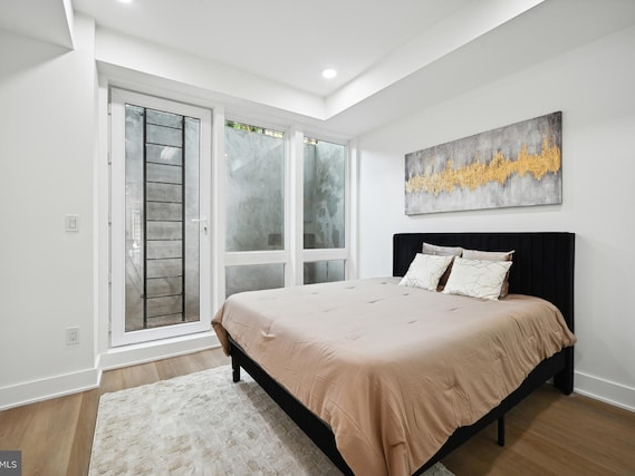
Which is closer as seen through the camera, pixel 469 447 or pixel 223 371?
pixel 469 447

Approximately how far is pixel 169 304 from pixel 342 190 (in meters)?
2.68

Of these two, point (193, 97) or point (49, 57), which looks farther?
point (193, 97)

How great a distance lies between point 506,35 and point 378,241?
2.37m

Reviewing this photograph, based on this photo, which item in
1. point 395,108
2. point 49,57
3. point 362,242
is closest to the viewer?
point 49,57

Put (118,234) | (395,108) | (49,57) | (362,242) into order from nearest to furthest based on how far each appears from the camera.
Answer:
(49,57) → (118,234) → (395,108) → (362,242)

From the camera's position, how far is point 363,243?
4.20 meters

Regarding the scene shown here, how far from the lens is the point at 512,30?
2086 millimetres

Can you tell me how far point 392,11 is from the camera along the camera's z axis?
2274 millimetres

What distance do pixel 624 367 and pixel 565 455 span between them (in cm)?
97

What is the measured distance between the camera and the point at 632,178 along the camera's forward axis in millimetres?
2118

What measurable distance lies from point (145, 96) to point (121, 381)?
2512 millimetres

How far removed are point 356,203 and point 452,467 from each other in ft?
10.5

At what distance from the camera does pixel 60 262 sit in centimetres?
209

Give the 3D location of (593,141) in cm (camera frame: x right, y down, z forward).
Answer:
(196, -69, 227)

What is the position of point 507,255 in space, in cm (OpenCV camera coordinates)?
(149, 14, 247)

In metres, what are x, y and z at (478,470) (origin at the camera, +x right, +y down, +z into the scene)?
(0.76, 1.11, 1.48)

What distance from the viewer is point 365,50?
2740 mm

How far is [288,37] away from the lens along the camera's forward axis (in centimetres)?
253

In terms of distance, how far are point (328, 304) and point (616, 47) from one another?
2.63 metres

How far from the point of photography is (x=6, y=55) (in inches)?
75.4

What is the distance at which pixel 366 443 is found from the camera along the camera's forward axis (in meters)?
1.02

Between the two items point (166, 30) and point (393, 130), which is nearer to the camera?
point (166, 30)
